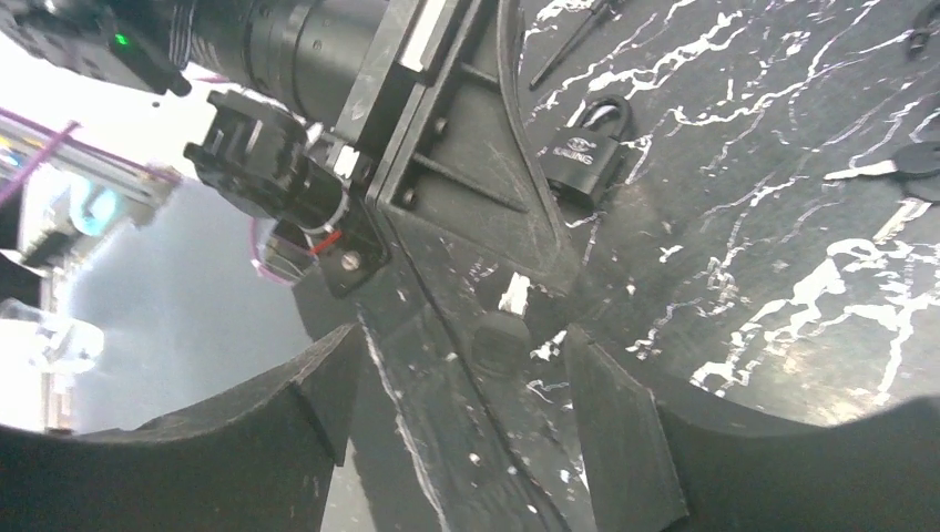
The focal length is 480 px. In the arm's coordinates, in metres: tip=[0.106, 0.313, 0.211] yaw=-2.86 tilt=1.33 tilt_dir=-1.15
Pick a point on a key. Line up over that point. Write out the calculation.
Key: pixel (915, 161)
Where the gripper would land: (523, 365)
Offset right in the picture ≈ 0.186 m
Offset up in the picture ≈ 0.115 m
Picture right, in the arm's axes = (cos(yaw), sin(yaw)) = (cos(-2.86), sin(-2.86)) = (-0.961, -0.278)
Picture up, in the arm's axes = (-sin(yaw), cos(yaw)) = (0.278, -0.961)
Move = offset right · picture right + offset up · picture up = 0.186 · (-0.961, -0.278) + 0.115 · (0.278, -0.961) = (-0.147, -0.162) m
New position = tip + move = (0.106, 0.313) + (-0.147, -0.162) = (-0.041, 0.151) m
Distance to move = √((-0.147)² + (-0.162)²) = 0.219 m
Lined up already (within 0.02 m)? 0.219 ≥ 0.02, so no
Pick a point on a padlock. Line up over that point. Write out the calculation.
Padlock: pixel (582, 157)
Where the gripper would land: (523, 365)
Offset right in the picture ≈ 0.010 m
Offset up in the picture ≈ 0.169 m
Picture right, in the arm's axes = (cos(yaw), sin(yaw)) = (cos(-2.86), sin(-2.86)) = (-0.961, -0.278)
Picture up, in the arm's axes = (-sin(yaw), cos(yaw)) = (0.278, -0.961)
Move = offset right · picture right + offset up · picture up = 0.010 · (-0.961, -0.278) + 0.169 · (0.278, -0.961) = (0.037, -0.165) m
New position = tip + move = (0.106, 0.313) + (0.037, -0.165) = (0.143, 0.148) m
Distance to move = √(0.037² + (-0.165)²) = 0.169 m
Lined up already (within 0.02 m)? 0.169 ≥ 0.02, so no
